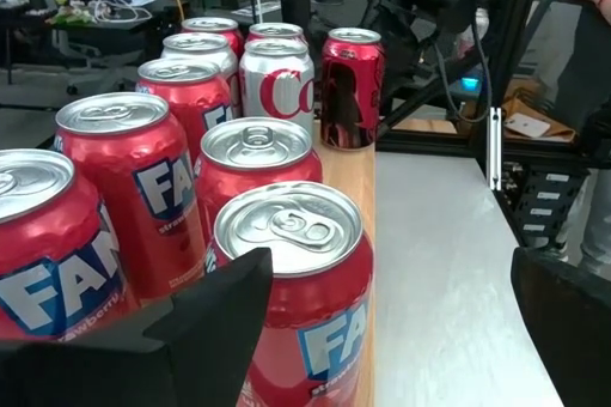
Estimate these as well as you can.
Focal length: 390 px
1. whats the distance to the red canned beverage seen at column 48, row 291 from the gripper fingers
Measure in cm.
approx. 13.6 centimetres
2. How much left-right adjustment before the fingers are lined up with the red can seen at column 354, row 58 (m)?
left 0.011 metres
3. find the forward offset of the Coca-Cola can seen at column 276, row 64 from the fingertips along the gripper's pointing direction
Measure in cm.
approx. 24.3 centimetres
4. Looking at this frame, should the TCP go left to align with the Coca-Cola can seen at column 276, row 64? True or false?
true
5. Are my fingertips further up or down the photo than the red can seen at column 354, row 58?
down
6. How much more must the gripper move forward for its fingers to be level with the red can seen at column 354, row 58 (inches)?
approx. 12.0 inches
